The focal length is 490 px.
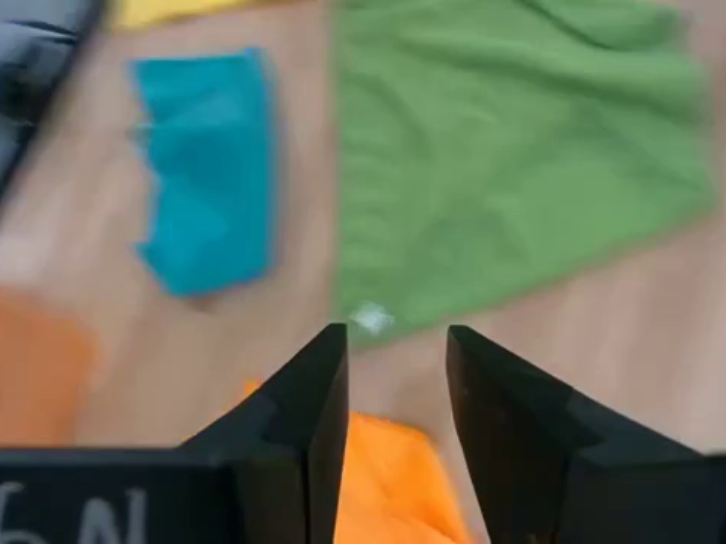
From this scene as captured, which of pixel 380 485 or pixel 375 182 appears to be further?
pixel 375 182

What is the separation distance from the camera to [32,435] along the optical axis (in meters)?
0.37

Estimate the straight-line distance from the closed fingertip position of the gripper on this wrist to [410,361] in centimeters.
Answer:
27.9

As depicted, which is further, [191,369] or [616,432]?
[191,369]

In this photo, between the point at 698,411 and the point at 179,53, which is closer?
the point at 698,411

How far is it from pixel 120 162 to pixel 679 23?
1.696 ft

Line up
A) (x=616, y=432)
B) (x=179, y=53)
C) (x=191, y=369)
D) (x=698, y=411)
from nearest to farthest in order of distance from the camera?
(x=616, y=432) → (x=698, y=411) → (x=191, y=369) → (x=179, y=53)

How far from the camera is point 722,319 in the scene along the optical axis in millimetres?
360

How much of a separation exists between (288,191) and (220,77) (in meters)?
0.14

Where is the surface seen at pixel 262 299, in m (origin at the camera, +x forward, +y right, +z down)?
(0.411, -0.086, 0.024)

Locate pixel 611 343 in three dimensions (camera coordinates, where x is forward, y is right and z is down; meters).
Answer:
(0.366, 0.183, 0.053)

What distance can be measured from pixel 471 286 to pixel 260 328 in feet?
0.57

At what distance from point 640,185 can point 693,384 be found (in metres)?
0.15

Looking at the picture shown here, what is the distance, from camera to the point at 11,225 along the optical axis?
0.47 m

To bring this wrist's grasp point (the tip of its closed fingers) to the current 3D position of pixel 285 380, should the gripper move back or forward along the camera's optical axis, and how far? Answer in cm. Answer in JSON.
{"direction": "back", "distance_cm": 3.1}

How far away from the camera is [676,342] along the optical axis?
1.183 feet

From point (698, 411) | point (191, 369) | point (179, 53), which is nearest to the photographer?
point (698, 411)

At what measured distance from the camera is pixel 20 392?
41.1 cm

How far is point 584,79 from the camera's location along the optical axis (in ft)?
1.36

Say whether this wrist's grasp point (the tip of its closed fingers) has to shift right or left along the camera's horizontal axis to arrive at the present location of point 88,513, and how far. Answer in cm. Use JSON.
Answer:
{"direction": "left", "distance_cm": 2.6}

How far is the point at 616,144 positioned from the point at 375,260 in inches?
8.39

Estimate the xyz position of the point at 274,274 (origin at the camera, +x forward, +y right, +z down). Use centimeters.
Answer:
(41.6, -7.6, 0.2)

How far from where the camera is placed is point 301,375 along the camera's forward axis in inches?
3.24

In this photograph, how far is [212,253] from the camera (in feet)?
1.28

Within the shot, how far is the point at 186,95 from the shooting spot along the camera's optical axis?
1.510 feet

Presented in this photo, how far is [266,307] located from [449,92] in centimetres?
24.5

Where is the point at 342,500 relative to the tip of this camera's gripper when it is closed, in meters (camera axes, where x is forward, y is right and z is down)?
(0.238, -0.021, 0.145)
